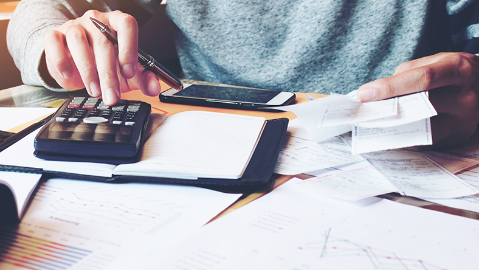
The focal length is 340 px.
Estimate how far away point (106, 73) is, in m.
0.327
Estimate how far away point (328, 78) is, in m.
0.545
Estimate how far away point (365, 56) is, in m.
0.513
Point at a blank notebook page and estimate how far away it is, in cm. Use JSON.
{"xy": [199, 146], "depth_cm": 27.3}
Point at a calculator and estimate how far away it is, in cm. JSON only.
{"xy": [95, 132], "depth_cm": 26.6}
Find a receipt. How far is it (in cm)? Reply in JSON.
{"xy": [419, 174], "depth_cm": 26.3}
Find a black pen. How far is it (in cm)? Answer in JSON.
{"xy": [142, 58], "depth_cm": 36.7}
